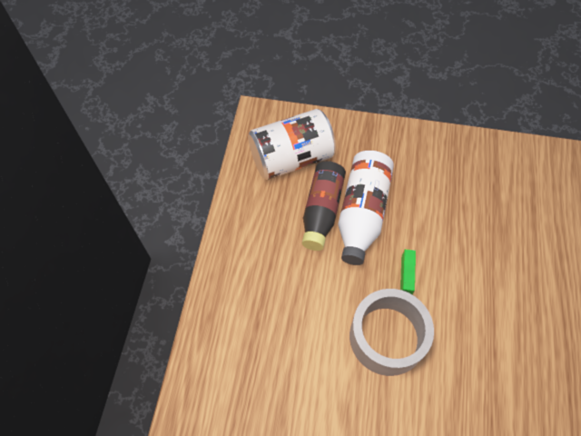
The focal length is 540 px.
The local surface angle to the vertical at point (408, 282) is 89°.
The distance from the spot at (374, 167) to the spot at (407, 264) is 13.9cm.
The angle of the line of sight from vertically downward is 28°.
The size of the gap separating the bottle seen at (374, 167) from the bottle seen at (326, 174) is 0.6cm.
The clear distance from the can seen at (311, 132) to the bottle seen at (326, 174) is 0.5cm.
